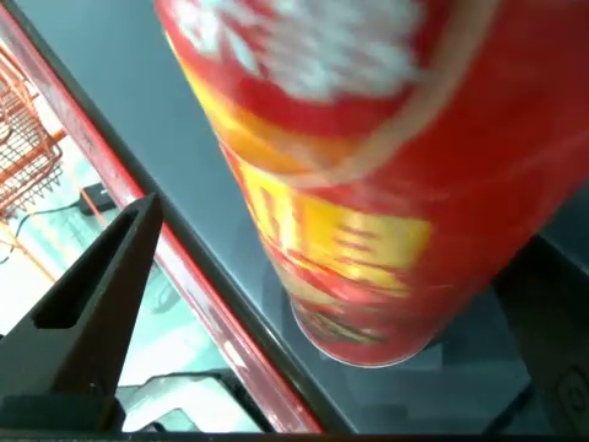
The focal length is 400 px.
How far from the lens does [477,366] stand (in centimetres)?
16.8

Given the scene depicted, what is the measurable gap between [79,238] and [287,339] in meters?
1.183

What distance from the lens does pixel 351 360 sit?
16.3 centimetres

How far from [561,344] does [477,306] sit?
0.100m

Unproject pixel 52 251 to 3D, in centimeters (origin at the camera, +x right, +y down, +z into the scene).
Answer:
(-71.0, 8.8, 116.3)

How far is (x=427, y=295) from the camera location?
0.089 m

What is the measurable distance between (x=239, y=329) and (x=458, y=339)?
0.097 metres

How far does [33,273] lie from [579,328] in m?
1.333

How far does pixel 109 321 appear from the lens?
0.281 ft

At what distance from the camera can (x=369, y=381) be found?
0.559ft

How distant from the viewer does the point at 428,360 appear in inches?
6.74

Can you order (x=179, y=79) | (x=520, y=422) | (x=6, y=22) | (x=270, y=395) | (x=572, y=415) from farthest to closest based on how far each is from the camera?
(x=6, y=22), (x=179, y=79), (x=270, y=395), (x=520, y=422), (x=572, y=415)

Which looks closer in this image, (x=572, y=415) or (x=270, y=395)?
(x=572, y=415)

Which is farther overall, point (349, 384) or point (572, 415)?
point (349, 384)

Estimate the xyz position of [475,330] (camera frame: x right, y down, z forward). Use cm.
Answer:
(7.8, 4.7, 17.4)

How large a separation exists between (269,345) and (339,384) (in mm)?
35

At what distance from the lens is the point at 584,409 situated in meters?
0.076

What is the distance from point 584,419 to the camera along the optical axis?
76 millimetres

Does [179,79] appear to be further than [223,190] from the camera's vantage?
Yes

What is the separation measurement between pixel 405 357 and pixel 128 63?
257 millimetres

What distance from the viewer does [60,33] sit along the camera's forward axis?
0.984 feet

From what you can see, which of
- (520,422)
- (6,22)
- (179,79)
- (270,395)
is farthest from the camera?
(6,22)

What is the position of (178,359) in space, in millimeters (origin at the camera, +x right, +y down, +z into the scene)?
(-312, 372, 1075)
